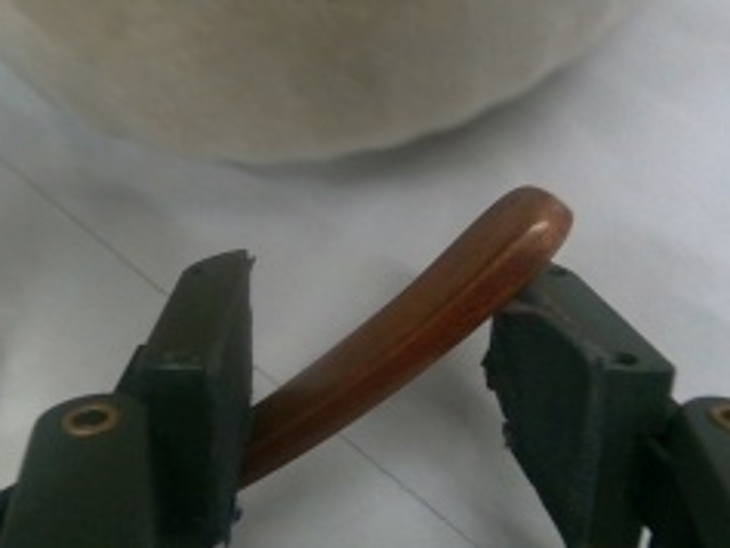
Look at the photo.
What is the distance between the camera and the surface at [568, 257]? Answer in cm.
13.3
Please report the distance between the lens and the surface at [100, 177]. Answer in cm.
15.8
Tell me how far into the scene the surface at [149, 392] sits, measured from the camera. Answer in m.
0.071
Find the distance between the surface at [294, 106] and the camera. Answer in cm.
11.1
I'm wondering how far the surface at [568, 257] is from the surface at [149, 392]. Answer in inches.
3.5
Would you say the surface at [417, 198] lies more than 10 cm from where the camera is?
yes
